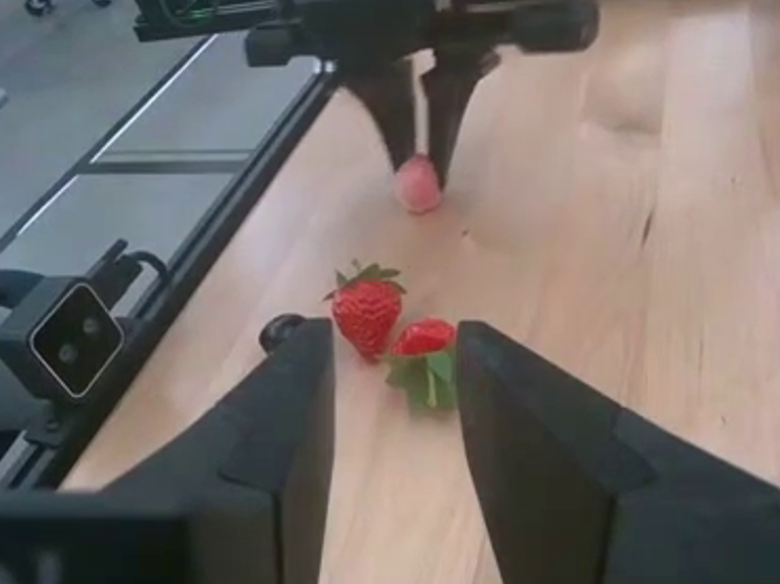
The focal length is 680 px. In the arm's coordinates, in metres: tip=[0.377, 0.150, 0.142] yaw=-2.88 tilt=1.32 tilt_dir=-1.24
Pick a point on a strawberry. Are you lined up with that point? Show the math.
Strawberry: at (366, 297)
Spot straight below the gripper: below the image
Gap right in the image ≈ -0.029 m
Gap up in the image ≈ 0.156 m
Image right, in the arm's axes = (cos(yaw), sin(yaw)) = (cos(-2.88), sin(-2.88)) = (-0.966, -0.259)
Image up, in the arm's axes = (-sin(yaw), cos(yaw)) = (0.259, -0.966)
Move = gap right × image right + gap up × image up = -0.029 × (-0.966, -0.259) + 0.156 × (0.259, -0.966) = (0.068, -0.143) m
Target = tip + move = (0.377, 0.150) + (0.068, -0.143) = (0.445, 0.007) m
Distance to move = √(0.068² + (-0.143)²) = 0.158 m
Lined up (within 0.02 m)? 0.158 ≥ 0.02, so no
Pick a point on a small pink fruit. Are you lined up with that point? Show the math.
Small pink fruit: at (417, 181)
Spot straight below the gripper: below the image
Gap right in the image ≈ 0.003 m
Gap up in the image ≈ 0.246 m
Image right, in the arm's axes = (cos(yaw), sin(yaw)) = (cos(-2.88), sin(-2.88)) = (-0.966, -0.259)
Image up, in the arm's axes = (-sin(yaw), cos(yaw)) = (0.259, -0.966)
Move = gap right × image right + gap up × image up = 0.003 × (-0.966, -0.259) + 0.246 × (0.259, -0.966) = (0.061, -0.238) m
Target = tip + move = (0.377, 0.150) + (0.061, -0.238) = (0.438, -0.088) m
Distance to move = √(0.061² + (-0.238)²) = 0.246 m
Lined up (within 0.02 m)? 0.246 ≥ 0.02, so no
